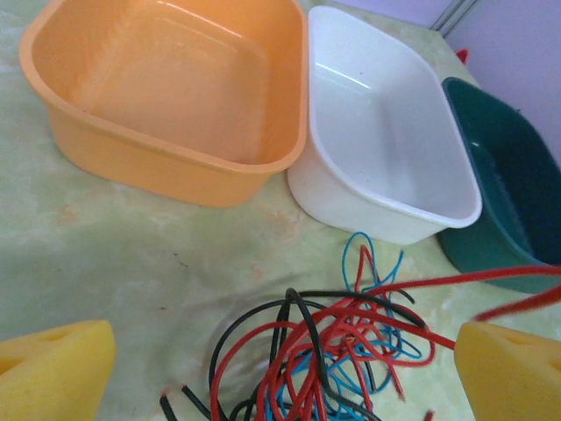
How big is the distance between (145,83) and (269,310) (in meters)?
0.20

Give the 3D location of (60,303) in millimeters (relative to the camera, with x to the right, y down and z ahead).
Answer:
(-115, 49, 178)

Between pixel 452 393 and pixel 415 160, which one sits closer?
pixel 452 393

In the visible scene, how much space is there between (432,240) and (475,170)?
76mm

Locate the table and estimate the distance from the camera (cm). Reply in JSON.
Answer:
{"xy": [106, 254], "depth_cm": 20.0}

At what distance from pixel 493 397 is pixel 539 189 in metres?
0.42

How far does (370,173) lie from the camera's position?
342 millimetres

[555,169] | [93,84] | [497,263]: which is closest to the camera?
[93,84]

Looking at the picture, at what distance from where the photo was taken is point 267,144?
0.28 meters

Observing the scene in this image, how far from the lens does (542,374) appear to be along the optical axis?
6.5 centimetres

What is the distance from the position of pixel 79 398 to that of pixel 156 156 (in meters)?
0.13

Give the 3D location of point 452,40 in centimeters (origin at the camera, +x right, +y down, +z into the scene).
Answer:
(36.1, -35.5, 71.4)

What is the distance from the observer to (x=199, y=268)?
0.723 ft

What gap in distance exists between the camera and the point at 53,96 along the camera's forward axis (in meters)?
0.16

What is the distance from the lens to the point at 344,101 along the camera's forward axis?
38.8 centimetres

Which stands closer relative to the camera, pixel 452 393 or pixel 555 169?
pixel 452 393

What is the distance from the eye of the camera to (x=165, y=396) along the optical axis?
17.5 centimetres

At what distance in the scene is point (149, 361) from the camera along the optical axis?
182 millimetres
